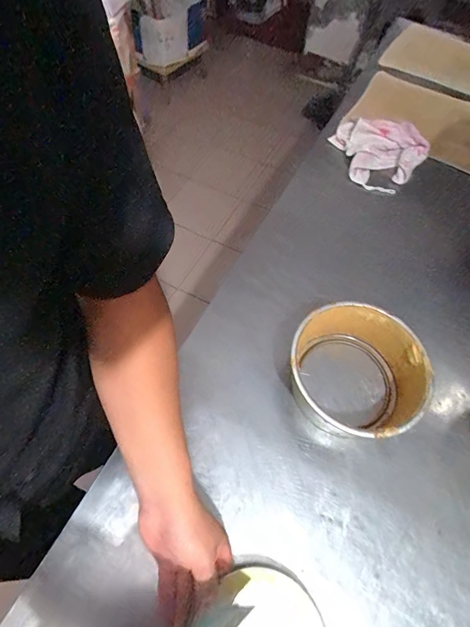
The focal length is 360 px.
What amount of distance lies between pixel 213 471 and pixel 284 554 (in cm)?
11.2

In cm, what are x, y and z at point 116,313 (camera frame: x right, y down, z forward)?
(-10.6, 0.0, 32.3)

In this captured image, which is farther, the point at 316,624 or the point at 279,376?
the point at 279,376

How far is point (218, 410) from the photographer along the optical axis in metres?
0.455

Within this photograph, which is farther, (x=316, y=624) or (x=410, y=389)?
(x=410, y=389)

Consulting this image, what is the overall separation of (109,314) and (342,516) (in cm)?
33.1

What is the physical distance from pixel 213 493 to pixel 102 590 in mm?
139

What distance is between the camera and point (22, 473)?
339mm

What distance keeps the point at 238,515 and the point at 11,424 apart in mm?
250

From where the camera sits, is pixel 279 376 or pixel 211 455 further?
pixel 279 376

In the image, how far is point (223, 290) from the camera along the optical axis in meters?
0.522

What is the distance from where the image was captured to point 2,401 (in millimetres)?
327

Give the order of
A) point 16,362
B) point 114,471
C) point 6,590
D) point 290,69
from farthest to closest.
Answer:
point 6,590 > point 114,471 > point 16,362 > point 290,69

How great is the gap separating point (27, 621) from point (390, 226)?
0.758m

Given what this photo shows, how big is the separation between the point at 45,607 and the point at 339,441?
0.348 m

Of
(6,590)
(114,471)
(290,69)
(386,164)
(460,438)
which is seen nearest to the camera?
(290,69)

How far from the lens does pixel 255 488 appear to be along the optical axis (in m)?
0.413

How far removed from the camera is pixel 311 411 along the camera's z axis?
0.453 m

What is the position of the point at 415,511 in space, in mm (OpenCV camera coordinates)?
(205, 226, 412)

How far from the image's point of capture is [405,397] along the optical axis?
1.414 feet

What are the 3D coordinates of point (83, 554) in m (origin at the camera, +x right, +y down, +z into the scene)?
(-0.158, 0.251, 0.377)

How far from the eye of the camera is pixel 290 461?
430 millimetres

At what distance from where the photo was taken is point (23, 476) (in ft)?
1.113
